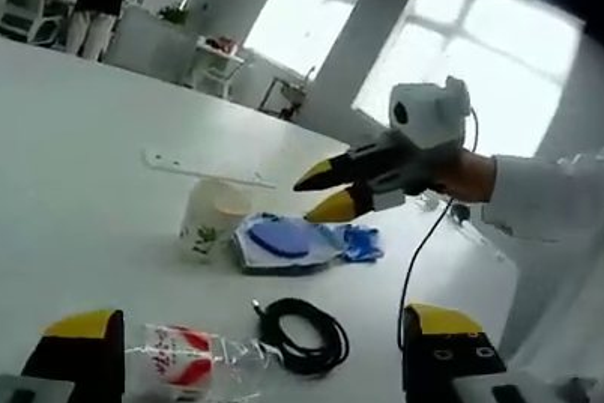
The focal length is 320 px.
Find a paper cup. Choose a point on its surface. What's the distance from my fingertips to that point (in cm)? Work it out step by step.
Where the fingertips would meet: at (257, 295), depth ≈ 12.4 cm
Paper cup: at (209, 220), depth ≈ 32.8 cm
Ahead = object depth - fingertip depth = 32.8 - 12.4 = 20.4 cm
Right of the fingertips ≈ -5.4 cm
Down from the fingertips ≈ 0.0 cm
Distance = sqrt(ahead^2 + right^2 + down^2) = sqrt(20.4^2 + (-5.4)^2 + 0.0^2) = 21.1 cm
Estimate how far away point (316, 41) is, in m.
3.59
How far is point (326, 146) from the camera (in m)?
1.35
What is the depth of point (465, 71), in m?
2.21
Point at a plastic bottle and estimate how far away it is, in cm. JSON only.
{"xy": [175, 363], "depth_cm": 17.3}
